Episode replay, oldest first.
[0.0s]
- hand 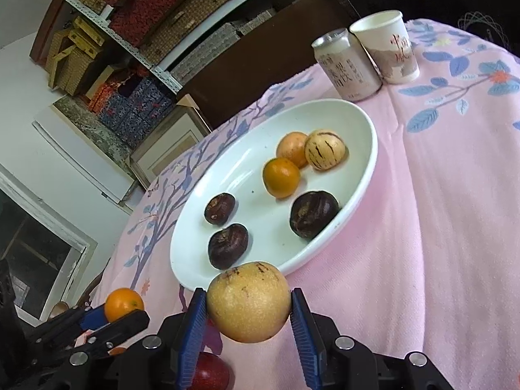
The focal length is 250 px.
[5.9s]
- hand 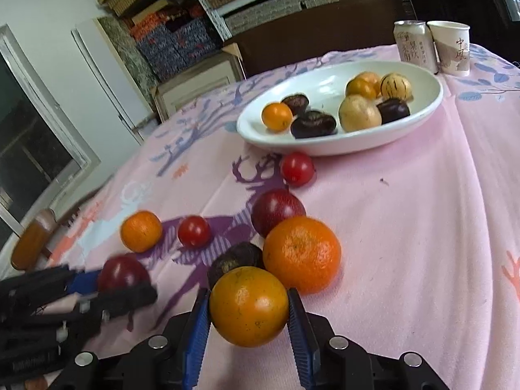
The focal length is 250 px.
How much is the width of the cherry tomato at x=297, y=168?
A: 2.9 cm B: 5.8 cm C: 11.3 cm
A
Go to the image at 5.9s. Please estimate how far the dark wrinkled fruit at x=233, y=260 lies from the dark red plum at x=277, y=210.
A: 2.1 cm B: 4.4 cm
B
